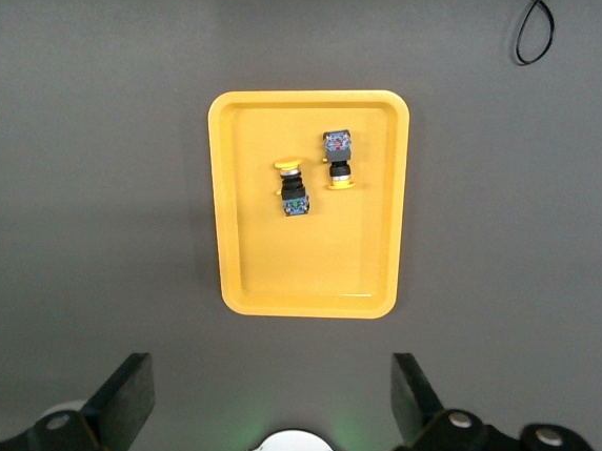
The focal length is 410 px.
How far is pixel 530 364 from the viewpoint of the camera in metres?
0.666

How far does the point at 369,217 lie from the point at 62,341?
1.904 feet

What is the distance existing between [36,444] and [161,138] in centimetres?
54.2

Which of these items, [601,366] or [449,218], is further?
[601,366]

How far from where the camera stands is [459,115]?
1.816 ft

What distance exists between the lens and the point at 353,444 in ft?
2.432

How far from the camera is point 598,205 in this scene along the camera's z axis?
0.580m

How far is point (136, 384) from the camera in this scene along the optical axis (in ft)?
0.444

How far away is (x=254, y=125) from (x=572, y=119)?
42.8 centimetres

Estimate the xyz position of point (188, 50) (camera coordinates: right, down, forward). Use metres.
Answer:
(-0.153, -0.238, 0.549)

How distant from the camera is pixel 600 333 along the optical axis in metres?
0.641

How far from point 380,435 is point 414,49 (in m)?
0.640

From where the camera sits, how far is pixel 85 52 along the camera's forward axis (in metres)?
0.557

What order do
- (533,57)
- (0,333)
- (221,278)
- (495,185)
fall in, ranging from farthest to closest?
(0,333) → (221,278) → (495,185) → (533,57)

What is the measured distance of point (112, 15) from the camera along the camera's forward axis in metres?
0.539

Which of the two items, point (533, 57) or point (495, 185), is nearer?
point (533, 57)

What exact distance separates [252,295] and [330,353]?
0.548ft

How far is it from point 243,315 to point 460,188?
39.0cm

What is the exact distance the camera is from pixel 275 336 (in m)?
0.681

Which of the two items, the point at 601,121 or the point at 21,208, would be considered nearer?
the point at 601,121

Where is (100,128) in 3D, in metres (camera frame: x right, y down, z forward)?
(-0.295, -0.143, 0.589)

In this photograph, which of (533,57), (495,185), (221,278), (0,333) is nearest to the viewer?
(533,57)

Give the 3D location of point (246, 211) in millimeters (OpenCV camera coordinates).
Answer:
(-82, -21, 613)
